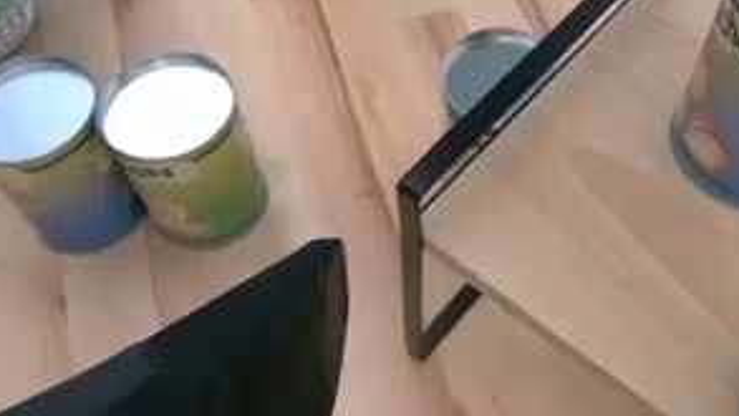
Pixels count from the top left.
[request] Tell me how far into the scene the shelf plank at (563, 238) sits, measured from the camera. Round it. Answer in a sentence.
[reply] The distance from the camera to the shelf plank at (563, 238) comes out to 32 cm.
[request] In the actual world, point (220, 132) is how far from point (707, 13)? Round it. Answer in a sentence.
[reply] The Euclidean distance from point (220, 132) to point (707, 13) measures 25 cm.
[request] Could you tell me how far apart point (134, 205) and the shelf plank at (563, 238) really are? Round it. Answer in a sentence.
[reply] A straight line from point (134, 205) to the shelf plank at (563, 238) would be 27 cm long.
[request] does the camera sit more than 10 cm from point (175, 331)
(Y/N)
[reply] N
